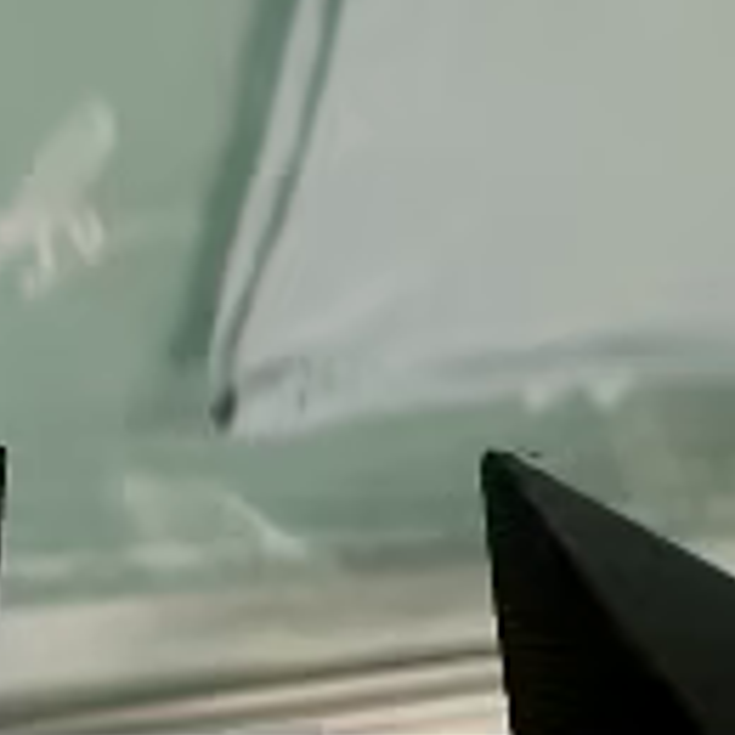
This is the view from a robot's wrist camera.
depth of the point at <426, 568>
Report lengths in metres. 0.385 m
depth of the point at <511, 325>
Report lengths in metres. 0.313 m
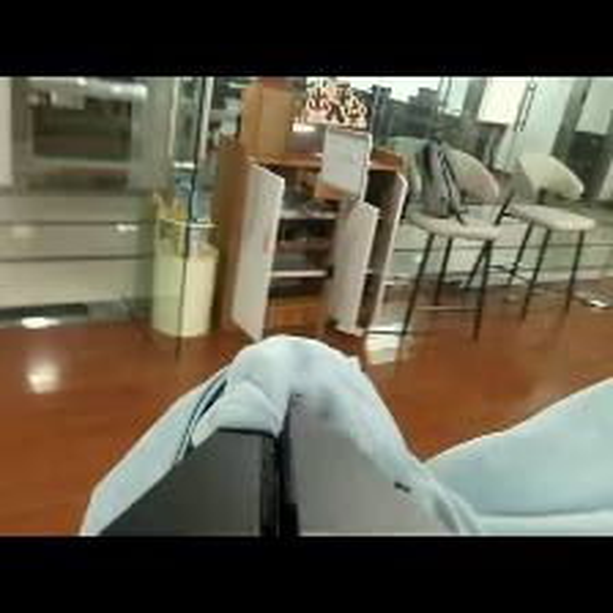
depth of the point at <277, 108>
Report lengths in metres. 2.508 m
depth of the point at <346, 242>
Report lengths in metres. 2.882 m
